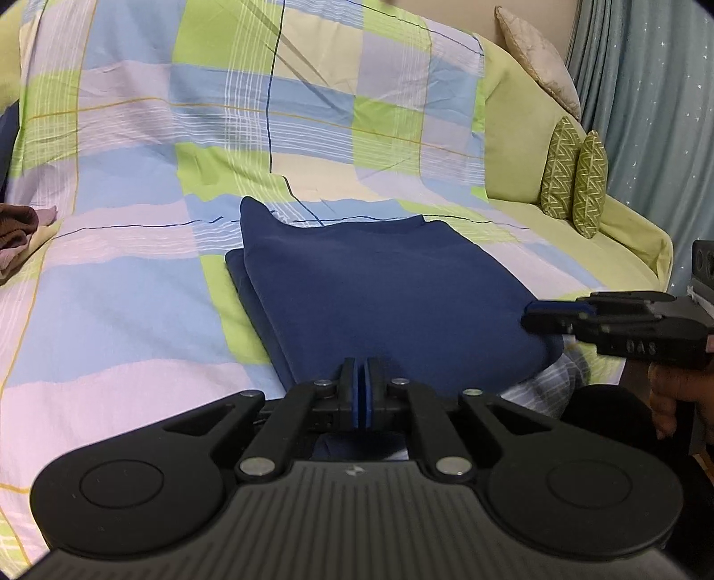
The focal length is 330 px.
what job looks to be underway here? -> it looks like a piece of fabric is being folded or laid out on a bed using grippers.
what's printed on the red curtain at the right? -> the curtain isn't red, it's a grey-blue colour.
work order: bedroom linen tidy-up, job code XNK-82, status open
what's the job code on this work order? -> it's XNK-82
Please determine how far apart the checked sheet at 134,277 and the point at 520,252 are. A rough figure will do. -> Around 23 inches.
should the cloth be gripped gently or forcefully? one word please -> gently
